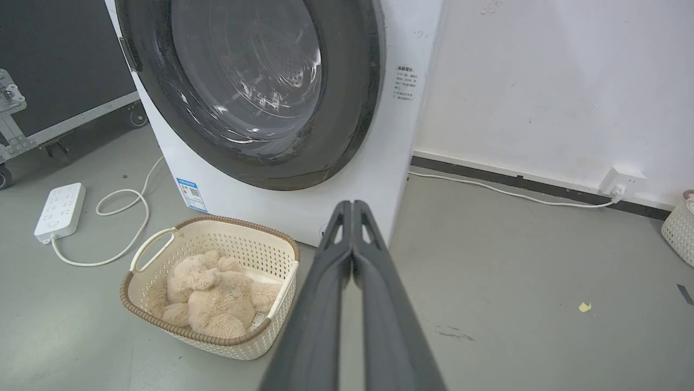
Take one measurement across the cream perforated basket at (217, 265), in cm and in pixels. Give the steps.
Real size ~ 25.4 cm
Edge pixels: (187, 342), (235, 220)
Apparent size = sqrt((235 - 187)**2 + (342 - 220)**2) = 131 px
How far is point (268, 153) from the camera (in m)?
0.510
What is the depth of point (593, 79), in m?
0.728
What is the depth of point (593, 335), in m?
0.577
